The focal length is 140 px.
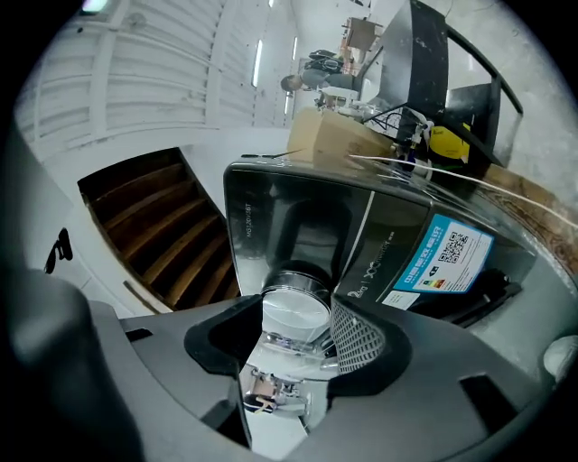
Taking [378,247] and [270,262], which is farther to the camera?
[270,262]

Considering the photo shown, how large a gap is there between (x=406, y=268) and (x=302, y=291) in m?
0.077

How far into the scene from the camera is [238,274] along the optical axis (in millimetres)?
119

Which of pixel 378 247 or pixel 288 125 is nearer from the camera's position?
pixel 378 247

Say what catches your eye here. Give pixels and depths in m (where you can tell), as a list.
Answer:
- dial (293, 305): 0.096 m
- blue sticker (442, 263)

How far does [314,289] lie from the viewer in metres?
0.092

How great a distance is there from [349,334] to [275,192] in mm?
95

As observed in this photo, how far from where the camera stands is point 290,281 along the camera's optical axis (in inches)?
3.70

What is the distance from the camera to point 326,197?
8.1 centimetres

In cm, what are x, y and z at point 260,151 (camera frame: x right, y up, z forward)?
(-40.0, 89.1, 140.0)

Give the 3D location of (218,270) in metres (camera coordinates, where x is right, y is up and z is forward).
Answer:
(-0.918, -0.485, 1.449)

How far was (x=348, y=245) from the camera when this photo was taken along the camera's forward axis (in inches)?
3.40

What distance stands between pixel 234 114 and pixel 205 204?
215.4 cm

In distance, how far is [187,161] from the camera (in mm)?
1322

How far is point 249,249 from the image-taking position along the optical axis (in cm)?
10.2

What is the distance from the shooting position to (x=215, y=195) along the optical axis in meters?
1.581

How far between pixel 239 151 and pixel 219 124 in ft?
3.679

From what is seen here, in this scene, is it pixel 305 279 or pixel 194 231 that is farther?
pixel 194 231
